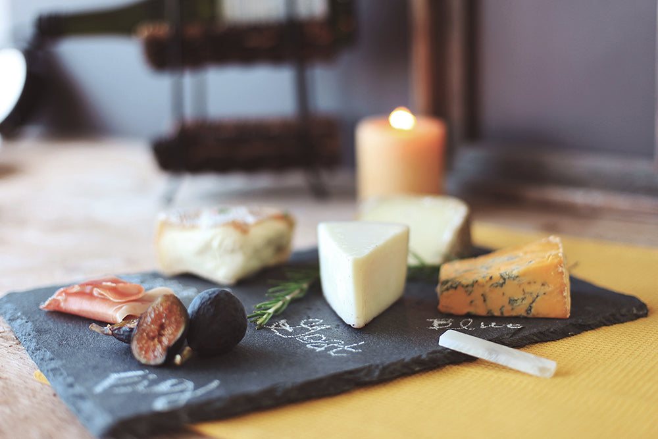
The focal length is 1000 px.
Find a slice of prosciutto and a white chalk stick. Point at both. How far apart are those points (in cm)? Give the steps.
Slice of prosciutto: at (104, 299), depth ≈ 61.0 cm
White chalk stick: at (498, 354), depth ≈ 55.4 cm
Gap across the image ≈ 23.3 cm
Depth gap = 61.0 - 55.4 = 5.6 cm
Straight-line distance = √(gap across the image² + depth gap²) = √(23.3² + 5.6²) = 24.0 cm
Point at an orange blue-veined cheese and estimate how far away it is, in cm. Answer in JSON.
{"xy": [508, 282], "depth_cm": 60.6}
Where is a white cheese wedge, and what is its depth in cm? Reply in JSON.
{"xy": [223, 241], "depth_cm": 68.3}
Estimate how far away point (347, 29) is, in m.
0.97
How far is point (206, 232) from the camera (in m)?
0.69
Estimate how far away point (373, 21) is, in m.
1.08
